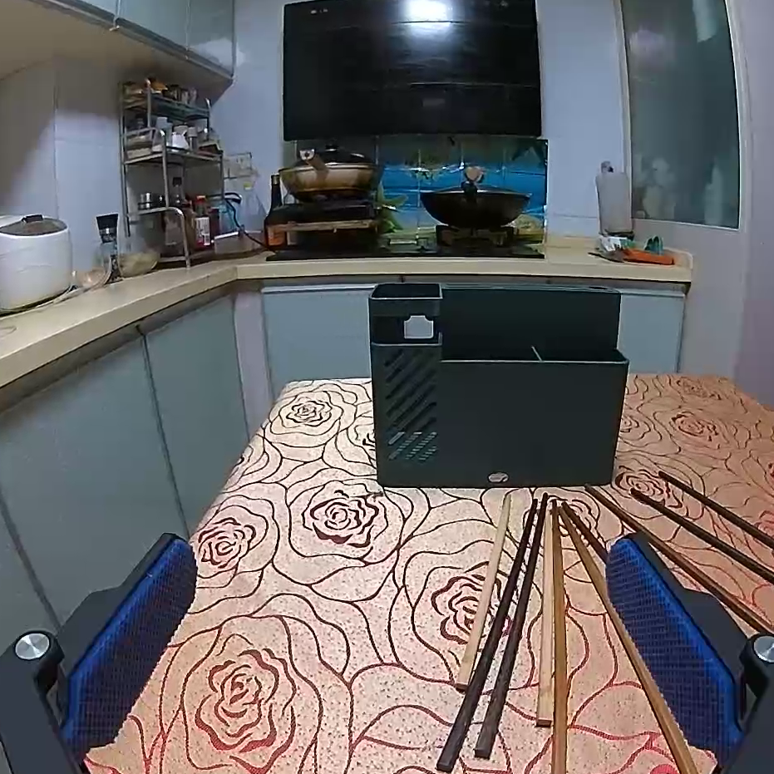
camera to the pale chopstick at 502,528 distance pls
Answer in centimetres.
36.5 centimetres
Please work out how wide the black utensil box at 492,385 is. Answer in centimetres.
20.4 centimetres
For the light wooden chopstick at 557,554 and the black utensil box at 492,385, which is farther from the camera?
the black utensil box
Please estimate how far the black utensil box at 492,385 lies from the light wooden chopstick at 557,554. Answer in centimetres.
13.8 centimetres
